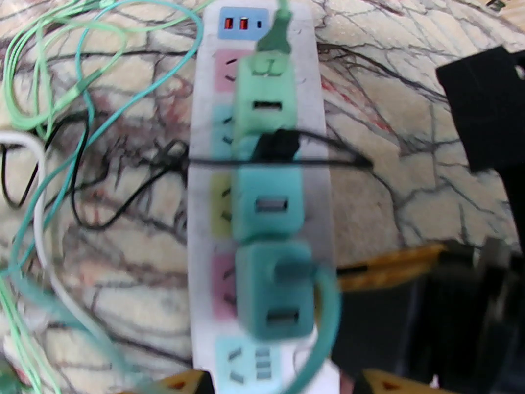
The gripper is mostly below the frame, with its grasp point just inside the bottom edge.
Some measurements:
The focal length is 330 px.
left or right to line up w/ the white power strip at (318,203)?
(1) left
(2) right
(2) right

Forward distance along the tool axis, fingertips to the white power strip at (318,203)?
(1) 11 cm
(2) 6 cm
(1) 11 cm

